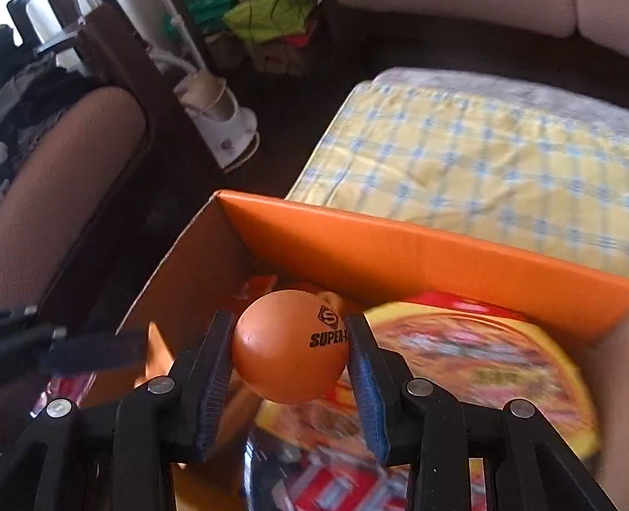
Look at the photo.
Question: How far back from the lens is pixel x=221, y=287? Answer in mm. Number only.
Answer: 216

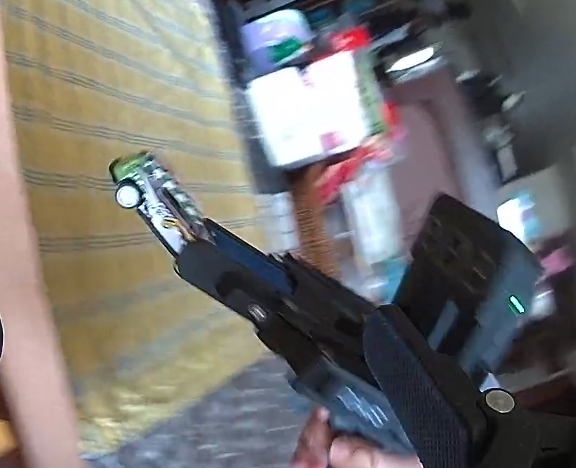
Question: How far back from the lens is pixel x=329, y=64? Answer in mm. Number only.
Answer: 812

